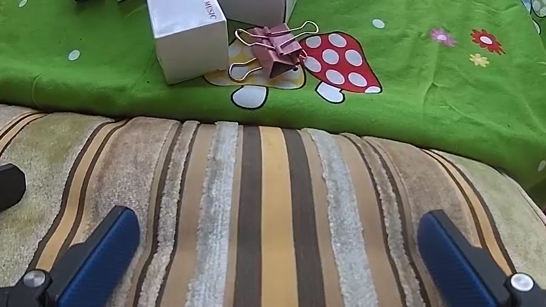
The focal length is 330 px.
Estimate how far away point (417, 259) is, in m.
0.10
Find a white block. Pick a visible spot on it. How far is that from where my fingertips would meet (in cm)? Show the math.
Where the fingertips would meet: at (281, 204), depth ~ 12.9 cm
White block: at (187, 20), depth ~ 17.2 cm
Ahead = object depth - fingertip depth = 17.2 - 12.9 = 4.3 cm
Right of the fingertips ~ -5.1 cm
Down from the fingertips ~ -8.7 cm
Straight-line distance = sqrt(ahead**2 + right**2 + down**2) = sqrt(4.3**2 + (-5.1)**2 + (-8.7)**2) = 11.0 cm
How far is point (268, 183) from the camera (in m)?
0.12
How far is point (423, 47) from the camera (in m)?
0.23
